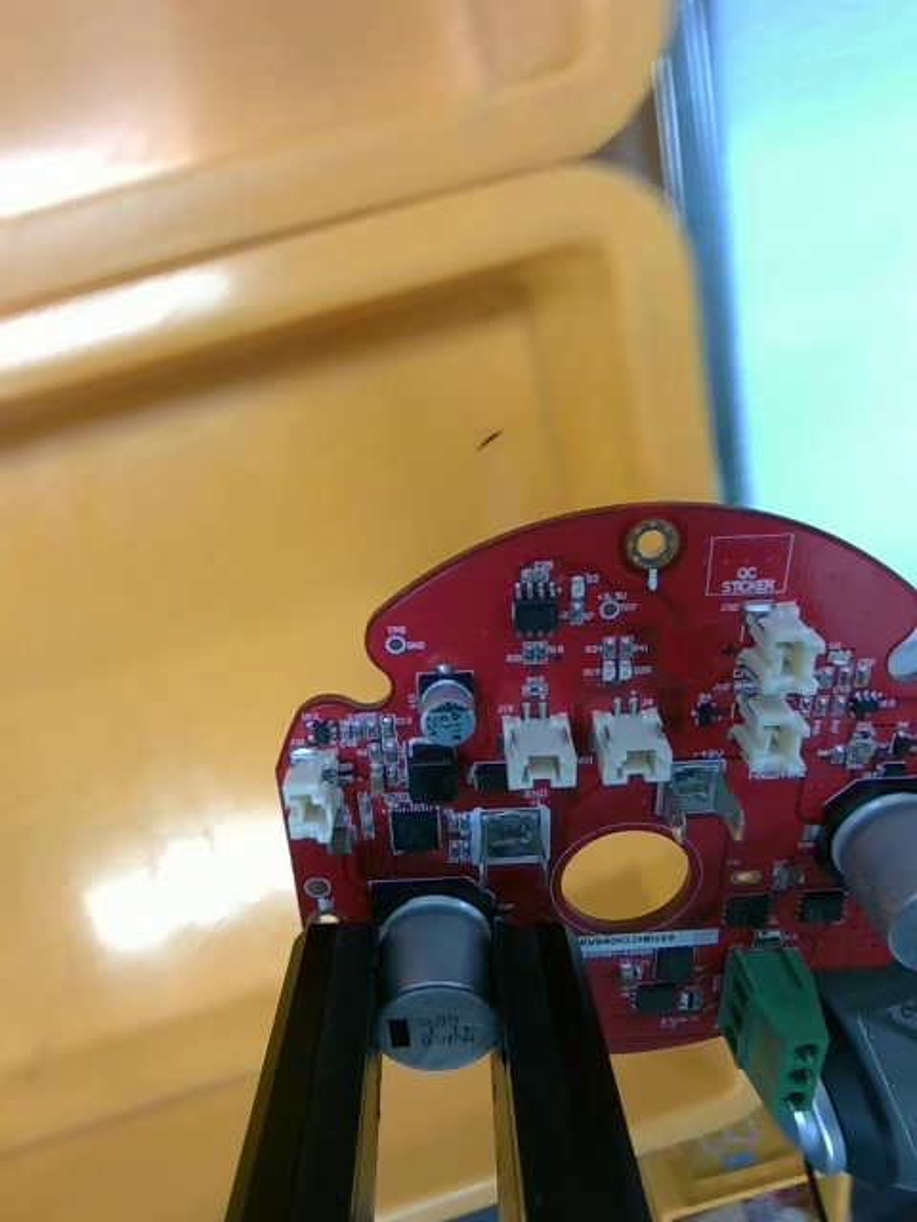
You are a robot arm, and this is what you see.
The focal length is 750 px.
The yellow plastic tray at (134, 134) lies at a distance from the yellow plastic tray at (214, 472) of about 3.5 inches.
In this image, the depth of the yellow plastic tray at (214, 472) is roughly 8.7 inches.
